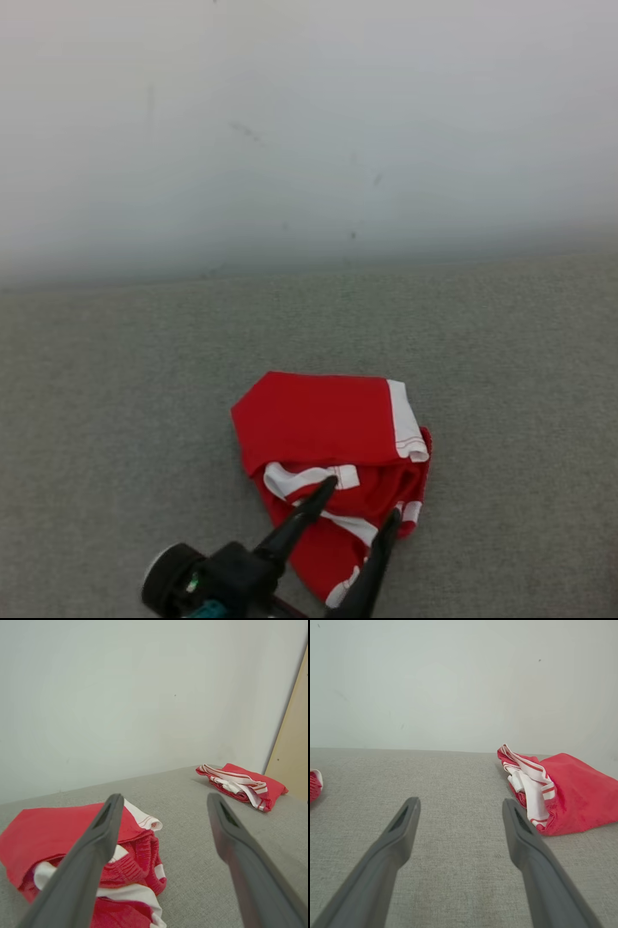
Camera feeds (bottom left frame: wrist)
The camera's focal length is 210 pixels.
point x=106, y=767 camera range - 26.6 inches
nearer the camera, point x=33, y=801 or point x=286, y=854 - point x=286, y=854
point x=262, y=644 observed depth - 35.4 inches
point x=263, y=733 depth estimate - 46.2 inches
